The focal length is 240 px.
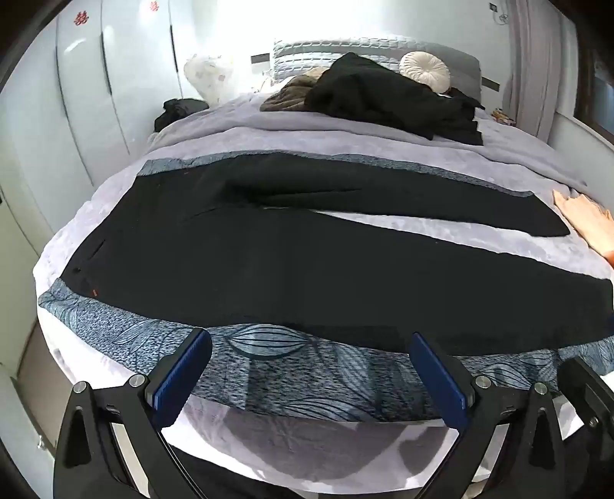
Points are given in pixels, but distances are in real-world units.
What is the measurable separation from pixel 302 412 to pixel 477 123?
0.744 m

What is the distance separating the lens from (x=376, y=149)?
0.361 metres

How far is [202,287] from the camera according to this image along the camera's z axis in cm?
17.5

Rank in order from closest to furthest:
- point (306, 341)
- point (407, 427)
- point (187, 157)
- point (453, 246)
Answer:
point (407, 427) < point (306, 341) < point (453, 246) < point (187, 157)

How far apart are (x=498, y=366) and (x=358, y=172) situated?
0.885 feet

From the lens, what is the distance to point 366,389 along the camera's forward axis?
0.119 metres

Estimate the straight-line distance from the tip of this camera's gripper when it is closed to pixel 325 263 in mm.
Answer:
67

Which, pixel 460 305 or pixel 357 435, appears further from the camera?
pixel 460 305

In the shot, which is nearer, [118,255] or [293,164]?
[118,255]

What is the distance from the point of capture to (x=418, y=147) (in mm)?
376

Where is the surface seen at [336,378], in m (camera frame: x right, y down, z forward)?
(0.017, 0.064, 0.125)

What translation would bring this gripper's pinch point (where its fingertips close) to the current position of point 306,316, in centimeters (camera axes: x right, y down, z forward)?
(-0.1, -0.2, 2.5)

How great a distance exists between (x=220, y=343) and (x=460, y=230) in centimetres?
25.5

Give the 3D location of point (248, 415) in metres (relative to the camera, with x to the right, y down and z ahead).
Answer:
(-0.033, 0.084, 0.112)

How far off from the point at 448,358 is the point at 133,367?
0.189 m

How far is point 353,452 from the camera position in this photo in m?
0.097

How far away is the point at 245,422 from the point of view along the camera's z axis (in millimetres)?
110

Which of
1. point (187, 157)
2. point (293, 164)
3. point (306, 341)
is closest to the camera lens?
point (306, 341)

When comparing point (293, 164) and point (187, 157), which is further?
point (187, 157)

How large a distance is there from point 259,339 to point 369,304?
3.03 inches

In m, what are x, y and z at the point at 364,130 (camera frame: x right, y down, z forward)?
(0.118, -0.280, 0.428)

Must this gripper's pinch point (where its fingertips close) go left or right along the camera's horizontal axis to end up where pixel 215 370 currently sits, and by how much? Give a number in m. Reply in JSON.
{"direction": "left", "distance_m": 0.054}

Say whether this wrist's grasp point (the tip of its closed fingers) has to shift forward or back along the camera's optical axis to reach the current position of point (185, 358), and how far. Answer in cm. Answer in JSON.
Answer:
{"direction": "back", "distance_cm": 4.7}

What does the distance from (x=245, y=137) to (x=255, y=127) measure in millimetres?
81

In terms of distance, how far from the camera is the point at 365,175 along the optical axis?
28.9 cm

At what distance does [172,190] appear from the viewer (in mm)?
296

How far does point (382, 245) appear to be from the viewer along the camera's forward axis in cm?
19.8
